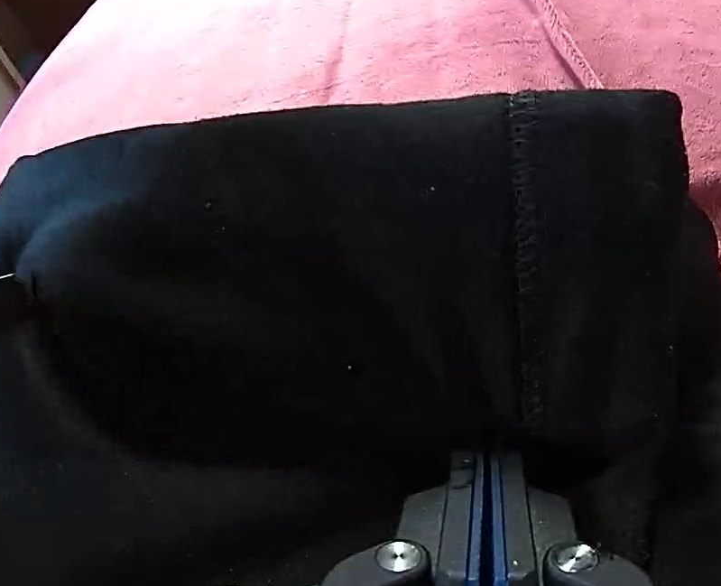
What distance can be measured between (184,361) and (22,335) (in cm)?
7.3

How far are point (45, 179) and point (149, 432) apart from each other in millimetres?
83

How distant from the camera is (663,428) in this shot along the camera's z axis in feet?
0.32

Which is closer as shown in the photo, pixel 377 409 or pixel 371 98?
pixel 377 409

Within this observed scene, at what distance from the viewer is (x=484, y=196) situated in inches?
3.98

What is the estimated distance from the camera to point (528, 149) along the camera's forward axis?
0.321 ft

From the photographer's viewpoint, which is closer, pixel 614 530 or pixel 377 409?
pixel 614 530

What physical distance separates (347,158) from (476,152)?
0.03 metres

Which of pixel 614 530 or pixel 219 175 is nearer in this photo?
pixel 614 530

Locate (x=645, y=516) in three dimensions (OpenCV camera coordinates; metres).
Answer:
(0.055, 0.045, 0.094)

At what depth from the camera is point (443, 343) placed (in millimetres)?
108

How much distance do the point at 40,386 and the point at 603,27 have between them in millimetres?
233

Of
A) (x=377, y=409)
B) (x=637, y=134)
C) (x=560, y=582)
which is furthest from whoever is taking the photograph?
(x=377, y=409)

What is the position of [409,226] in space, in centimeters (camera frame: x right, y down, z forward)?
(0.9, -1.3, 10.7)

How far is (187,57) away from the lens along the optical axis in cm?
29.5

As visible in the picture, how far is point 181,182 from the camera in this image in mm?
123

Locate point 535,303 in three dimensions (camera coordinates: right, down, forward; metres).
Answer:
(0.032, 0.002, 0.099)

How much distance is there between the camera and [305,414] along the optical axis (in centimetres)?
12.1

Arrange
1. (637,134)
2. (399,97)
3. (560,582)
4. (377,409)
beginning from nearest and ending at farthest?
(560,582)
(637,134)
(377,409)
(399,97)

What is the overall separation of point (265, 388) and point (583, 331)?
0.224 ft

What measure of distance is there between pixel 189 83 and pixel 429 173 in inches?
8.52

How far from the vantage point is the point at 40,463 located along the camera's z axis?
0.15 m

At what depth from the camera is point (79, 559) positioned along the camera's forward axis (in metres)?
0.13
